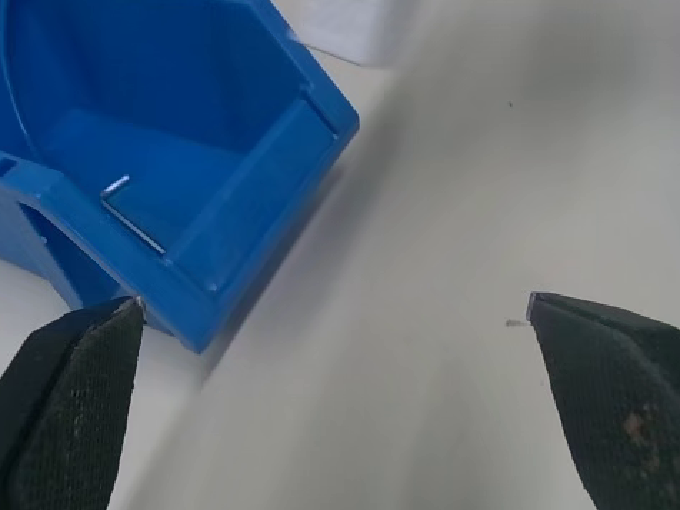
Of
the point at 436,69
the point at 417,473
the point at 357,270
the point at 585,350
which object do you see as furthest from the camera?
the point at 436,69

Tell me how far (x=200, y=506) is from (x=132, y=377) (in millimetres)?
90

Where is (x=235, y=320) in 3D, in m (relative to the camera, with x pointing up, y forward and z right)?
(-0.024, 0.205, -0.039)

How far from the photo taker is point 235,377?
0.191 m

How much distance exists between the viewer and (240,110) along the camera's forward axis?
9.66 inches

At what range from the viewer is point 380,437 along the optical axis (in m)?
0.176

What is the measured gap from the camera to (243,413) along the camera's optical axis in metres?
0.182

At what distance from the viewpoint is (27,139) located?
262 millimetres

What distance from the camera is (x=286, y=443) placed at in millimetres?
176

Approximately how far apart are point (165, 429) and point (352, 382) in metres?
0.063

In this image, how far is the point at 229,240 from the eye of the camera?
179mm

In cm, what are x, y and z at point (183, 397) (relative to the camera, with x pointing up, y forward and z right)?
(-4.8, 18.6, -5.3)

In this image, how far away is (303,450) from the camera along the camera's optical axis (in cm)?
17.4

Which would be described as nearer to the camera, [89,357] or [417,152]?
[89,357]

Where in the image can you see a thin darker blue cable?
[9, 2]

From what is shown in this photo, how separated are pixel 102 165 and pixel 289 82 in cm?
10.4

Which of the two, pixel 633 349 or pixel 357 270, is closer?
pixel 633 349
